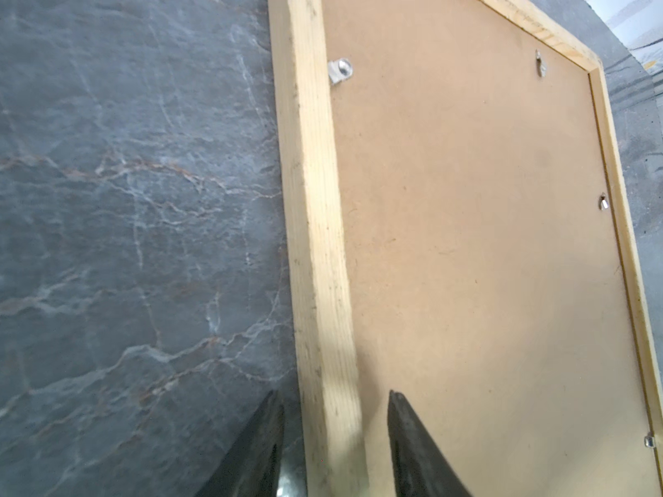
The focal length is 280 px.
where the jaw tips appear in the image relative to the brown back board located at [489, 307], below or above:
below
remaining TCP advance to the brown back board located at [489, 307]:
0.055 m
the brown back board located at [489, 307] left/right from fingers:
0.086 m right
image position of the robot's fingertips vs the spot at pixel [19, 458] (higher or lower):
higher
